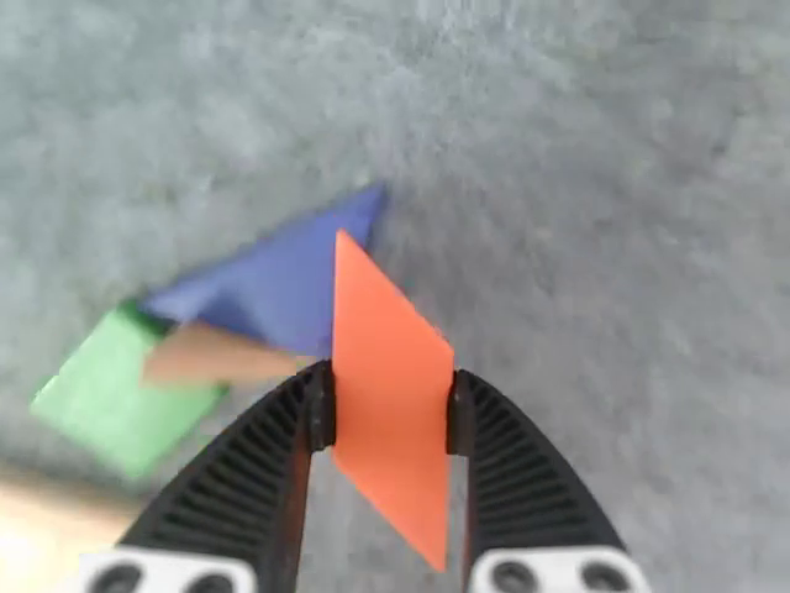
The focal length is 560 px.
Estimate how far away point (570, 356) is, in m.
0.168
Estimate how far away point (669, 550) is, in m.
0.187
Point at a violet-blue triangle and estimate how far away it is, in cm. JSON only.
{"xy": [278, 290], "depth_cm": 15.0}
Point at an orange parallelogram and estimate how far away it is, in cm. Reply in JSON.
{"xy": [389, 409], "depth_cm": 12.2}
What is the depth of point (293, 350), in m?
0.153
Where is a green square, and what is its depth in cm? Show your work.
Position in the image: (117, 389)
Edges: (76, 351), (179, 441)
Apparent size = sqrt((179 - 76)**2 + (441 - 351)**2) = 137 px
Actual size ~ 3.6 cm
Depth = focal length * actual size / apparent size = 560 * 3.6 / 137 = 14.7 cm
